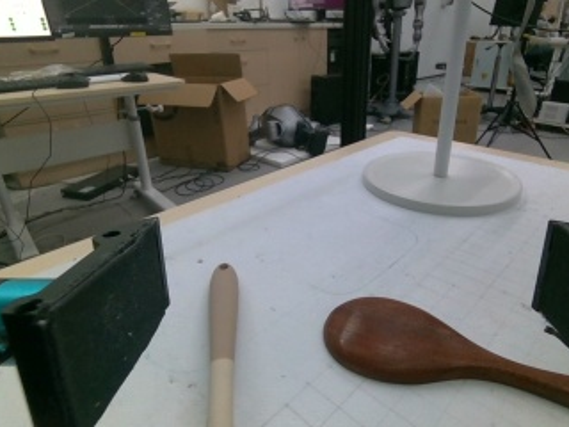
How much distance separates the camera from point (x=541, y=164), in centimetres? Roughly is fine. 59cm
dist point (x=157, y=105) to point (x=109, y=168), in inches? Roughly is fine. 21in
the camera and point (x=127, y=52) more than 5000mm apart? nope
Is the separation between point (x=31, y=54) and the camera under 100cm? nope
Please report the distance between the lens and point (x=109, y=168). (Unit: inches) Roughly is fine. 98in
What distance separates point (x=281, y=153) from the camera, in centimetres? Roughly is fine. 258cm
